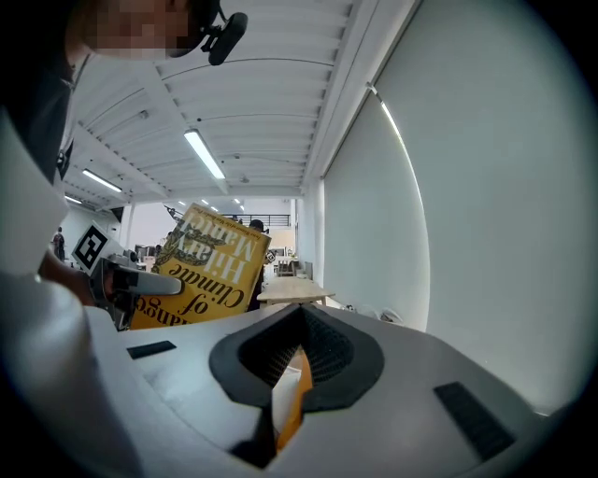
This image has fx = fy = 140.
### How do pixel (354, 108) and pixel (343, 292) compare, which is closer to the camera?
Pixel (354, 108).

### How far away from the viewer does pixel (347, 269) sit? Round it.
1.6 m.

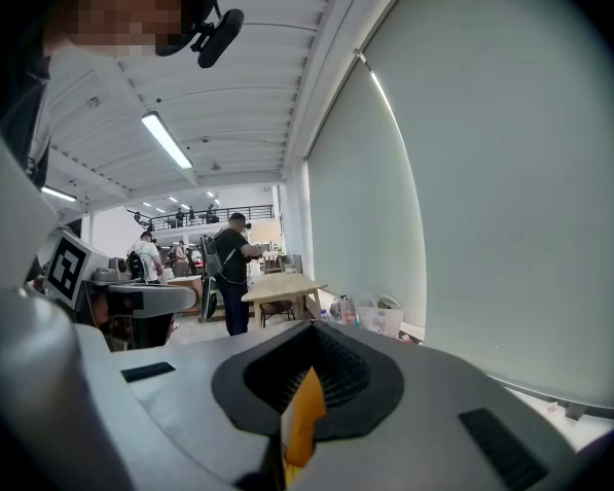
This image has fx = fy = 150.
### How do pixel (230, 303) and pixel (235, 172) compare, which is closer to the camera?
Pixel (230, 303).

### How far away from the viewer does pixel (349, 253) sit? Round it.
1.4 m.

